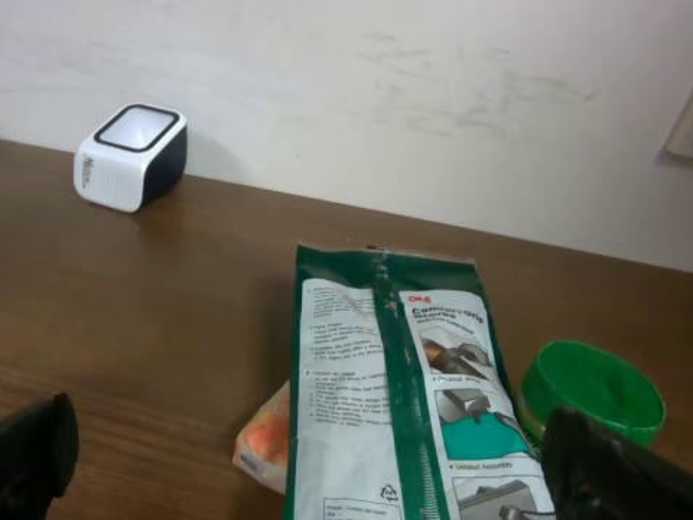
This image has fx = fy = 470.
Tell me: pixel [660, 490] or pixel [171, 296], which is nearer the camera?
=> Looks like pixel [660, 490].
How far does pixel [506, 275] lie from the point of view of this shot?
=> That's 21.3 inches.
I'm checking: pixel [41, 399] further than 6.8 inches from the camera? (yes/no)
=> Yes
